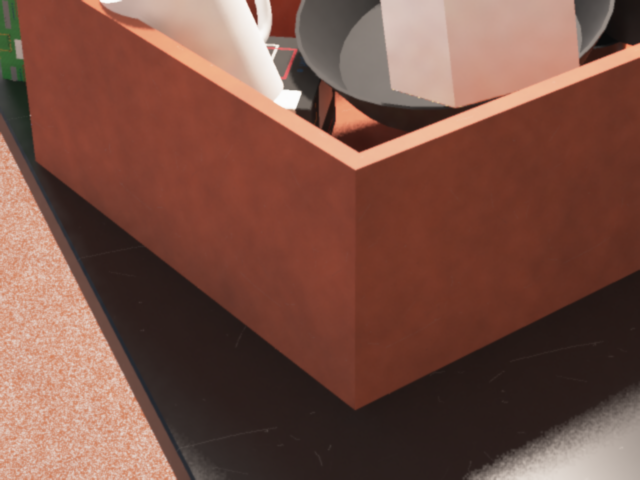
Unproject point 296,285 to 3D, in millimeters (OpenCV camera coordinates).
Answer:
(-15, 28, 998)

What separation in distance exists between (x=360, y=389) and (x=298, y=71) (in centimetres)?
32.1

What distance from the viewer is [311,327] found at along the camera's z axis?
3.282 ft

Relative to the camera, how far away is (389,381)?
1.001m

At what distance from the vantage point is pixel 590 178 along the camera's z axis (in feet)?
3.415

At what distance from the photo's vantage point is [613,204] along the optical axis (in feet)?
3.507

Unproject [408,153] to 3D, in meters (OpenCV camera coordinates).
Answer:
(0.051, -0.050, 0.922)

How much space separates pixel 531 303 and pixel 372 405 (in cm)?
13.8

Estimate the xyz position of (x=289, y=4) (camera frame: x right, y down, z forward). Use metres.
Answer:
(-0.025, -0.195, 1.337)

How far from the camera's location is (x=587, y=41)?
1.192 meters

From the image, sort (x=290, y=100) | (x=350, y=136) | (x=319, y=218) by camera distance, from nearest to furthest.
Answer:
1. (x=319, y=218)
2. (x=290, y=100)
3. (x=350, y=136)

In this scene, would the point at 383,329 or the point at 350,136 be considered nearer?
the point at 383,329

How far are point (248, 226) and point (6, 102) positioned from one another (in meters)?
0.404

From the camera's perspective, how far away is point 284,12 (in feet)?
4.386

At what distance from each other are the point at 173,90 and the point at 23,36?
0.211 m

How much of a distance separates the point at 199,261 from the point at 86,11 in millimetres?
188

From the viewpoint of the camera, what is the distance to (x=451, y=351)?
1027 millimetres

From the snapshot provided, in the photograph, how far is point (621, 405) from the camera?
993 millimetres

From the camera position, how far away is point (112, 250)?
3.770ft

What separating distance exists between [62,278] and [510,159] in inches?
57.28

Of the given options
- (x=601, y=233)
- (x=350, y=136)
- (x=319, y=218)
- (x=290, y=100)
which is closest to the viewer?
(x=319, y=218)

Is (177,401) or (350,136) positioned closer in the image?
(177,401)

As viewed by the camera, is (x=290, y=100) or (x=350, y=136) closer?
(x=290, y=100)
